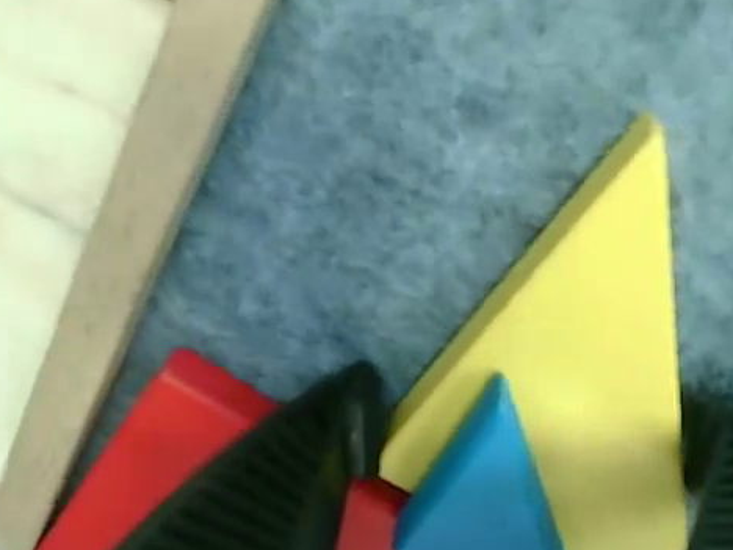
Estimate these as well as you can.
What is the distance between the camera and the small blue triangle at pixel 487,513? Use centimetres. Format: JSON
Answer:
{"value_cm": 10.5}
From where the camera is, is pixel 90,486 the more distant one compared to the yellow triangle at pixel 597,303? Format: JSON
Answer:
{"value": true}
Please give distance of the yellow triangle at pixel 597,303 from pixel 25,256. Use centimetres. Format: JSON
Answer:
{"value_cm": 8.4}
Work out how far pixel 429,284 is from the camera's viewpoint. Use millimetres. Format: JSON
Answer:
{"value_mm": 107}
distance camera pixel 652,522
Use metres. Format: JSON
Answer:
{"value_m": 0.113}
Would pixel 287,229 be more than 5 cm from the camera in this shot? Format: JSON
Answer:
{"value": true}
